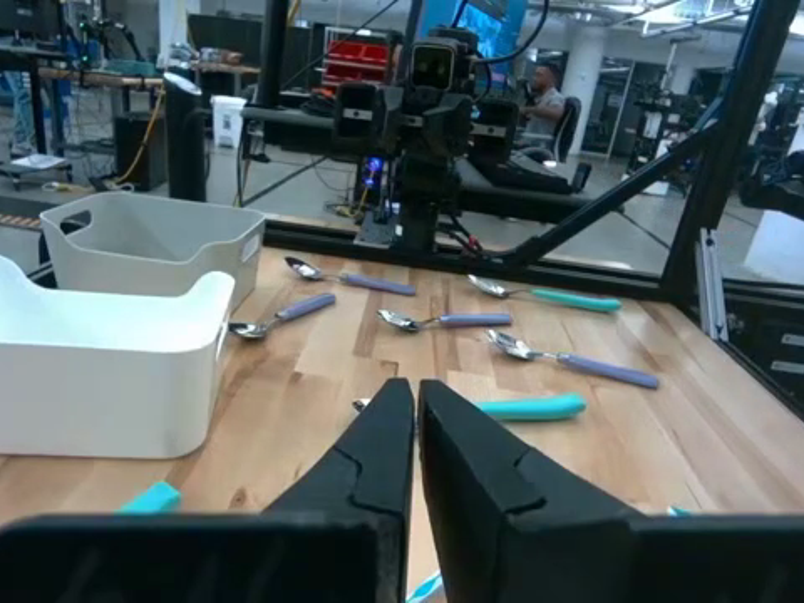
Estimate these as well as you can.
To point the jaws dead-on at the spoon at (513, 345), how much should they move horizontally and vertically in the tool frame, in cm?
Move the gripper 13.1cm right and 16.0cm down.
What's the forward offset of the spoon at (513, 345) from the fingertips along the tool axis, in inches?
Still 15.2in.
